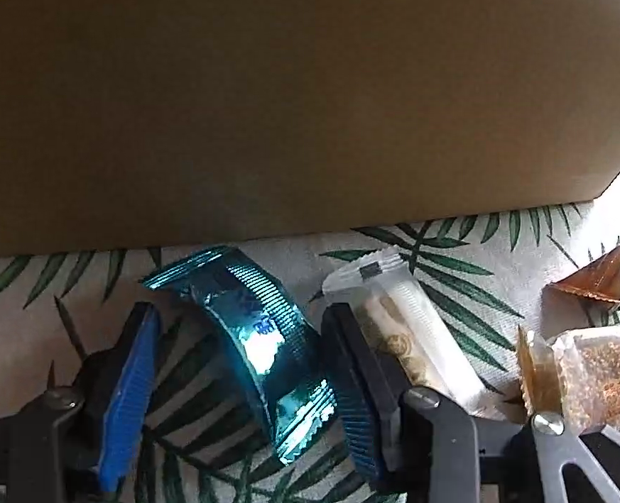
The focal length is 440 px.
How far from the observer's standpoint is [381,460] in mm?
73

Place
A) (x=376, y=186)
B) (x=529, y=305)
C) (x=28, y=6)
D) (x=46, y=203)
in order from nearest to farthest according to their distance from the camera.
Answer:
(x=28, y=6), (x=46, y=203), (x=376, y=186), (x=529, y=305)

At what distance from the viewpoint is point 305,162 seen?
118mm

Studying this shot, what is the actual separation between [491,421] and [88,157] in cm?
11.0

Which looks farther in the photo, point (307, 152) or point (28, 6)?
point (307, 152)

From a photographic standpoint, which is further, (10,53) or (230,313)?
(230,313)

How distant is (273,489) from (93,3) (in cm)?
12.0

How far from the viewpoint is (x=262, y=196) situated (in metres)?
0.126

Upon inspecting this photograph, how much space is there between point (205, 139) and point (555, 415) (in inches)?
3.98

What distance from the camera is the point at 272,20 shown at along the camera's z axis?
7.7cm

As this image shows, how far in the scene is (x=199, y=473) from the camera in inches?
4.02

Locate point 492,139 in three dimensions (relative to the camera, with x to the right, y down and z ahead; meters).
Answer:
(0.061, -0.035, 0.131)

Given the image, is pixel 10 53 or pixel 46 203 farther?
pixel 46 203

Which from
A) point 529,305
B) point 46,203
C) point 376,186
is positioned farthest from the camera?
point 529,305

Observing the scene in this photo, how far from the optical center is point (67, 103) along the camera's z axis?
0.259 ft

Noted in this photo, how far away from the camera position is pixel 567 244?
18.1 centimetres

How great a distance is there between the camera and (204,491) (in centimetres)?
10.0

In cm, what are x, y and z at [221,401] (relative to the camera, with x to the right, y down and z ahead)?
(-2.3, 4.2, 11.5)

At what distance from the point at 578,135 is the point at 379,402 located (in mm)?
131

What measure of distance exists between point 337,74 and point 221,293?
61 millimetres

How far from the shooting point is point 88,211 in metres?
0.112

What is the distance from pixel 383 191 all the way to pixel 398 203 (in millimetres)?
12

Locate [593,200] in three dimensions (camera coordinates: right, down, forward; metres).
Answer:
(0.159, -0.023, 0.205)
